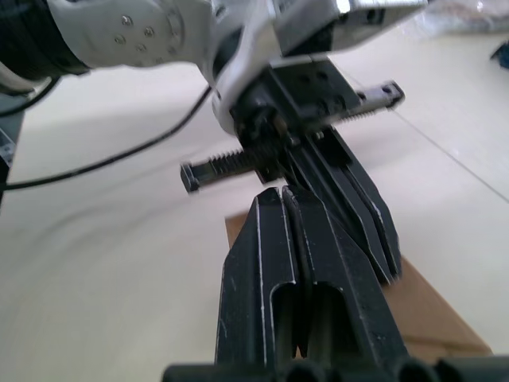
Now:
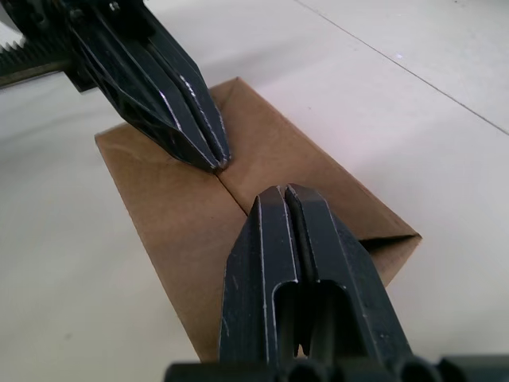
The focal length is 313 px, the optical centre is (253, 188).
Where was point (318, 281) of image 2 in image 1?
on the gripper
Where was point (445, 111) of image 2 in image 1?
[494, 206]
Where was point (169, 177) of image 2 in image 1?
hidden
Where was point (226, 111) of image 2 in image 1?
hidden
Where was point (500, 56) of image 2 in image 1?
out of view
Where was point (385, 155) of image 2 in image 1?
[435, 245]
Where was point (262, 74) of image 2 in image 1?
hidden
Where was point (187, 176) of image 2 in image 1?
hidden
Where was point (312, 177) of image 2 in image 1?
hidden
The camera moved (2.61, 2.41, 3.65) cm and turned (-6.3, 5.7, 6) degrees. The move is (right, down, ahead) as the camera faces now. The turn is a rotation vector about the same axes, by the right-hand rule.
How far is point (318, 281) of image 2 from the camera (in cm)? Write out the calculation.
Match in image 1: it moves with the camera, so can't triangulate
Estimated depth ≈ 5.8 cm
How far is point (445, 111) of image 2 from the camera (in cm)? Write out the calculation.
Match in image 1: (494, 206)
Lens distortion: too large to triangulate
Estimated depth ≈ 22.7 cm
